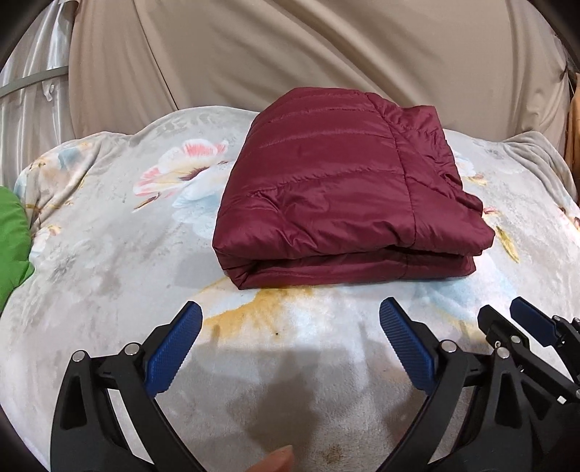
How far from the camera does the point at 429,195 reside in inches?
5.75

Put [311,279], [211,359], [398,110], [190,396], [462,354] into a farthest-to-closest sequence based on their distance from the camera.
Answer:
[398,110] → [311,279] → [211,359] → [190,396] → [462,354]

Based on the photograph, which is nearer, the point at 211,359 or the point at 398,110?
the point at 211,359

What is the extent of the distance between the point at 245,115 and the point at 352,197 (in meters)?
0.444

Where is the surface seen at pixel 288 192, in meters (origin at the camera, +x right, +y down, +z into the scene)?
(-0.002, -0.032, 0.160)

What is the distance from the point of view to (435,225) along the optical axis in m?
0.134

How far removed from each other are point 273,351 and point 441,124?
628 millimetres

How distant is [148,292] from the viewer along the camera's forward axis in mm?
175

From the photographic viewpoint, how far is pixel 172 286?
0.182m

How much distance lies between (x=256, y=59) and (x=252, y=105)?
123 millimetres

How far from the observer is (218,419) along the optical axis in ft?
0.316

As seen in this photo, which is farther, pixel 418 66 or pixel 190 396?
pixel 418 66

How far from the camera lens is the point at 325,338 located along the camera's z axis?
14.1cm

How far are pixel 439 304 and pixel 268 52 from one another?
0.526 meters

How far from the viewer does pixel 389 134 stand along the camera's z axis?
0.614 ft

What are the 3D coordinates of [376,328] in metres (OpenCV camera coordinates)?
(0.061, 0.066, 0.142)

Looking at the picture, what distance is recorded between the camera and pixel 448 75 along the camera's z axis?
0.325 meters

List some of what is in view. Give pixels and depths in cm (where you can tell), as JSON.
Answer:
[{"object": "folded maroon quilted jacket", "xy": [344, 192], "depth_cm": 15.1}, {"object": "beige curtain", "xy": [290, 55], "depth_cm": 36.2}, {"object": "green cloth", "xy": [13, 232]}, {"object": "soft grey blanket", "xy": [109, 261], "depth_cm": 20.9}]
